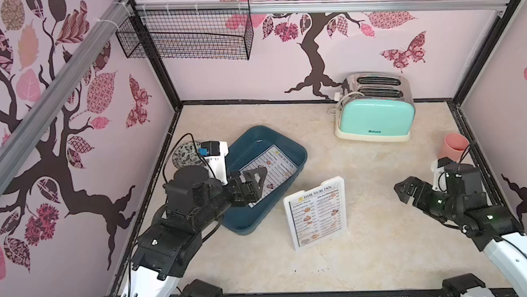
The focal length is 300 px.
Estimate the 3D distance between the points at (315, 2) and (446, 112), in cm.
69.7
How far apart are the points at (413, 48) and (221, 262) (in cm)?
97.8
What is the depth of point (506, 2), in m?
0.942
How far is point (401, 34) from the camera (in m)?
1.070
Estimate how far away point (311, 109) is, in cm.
122.9
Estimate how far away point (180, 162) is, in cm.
102.3
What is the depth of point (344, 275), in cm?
82.0
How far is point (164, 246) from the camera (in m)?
0.465
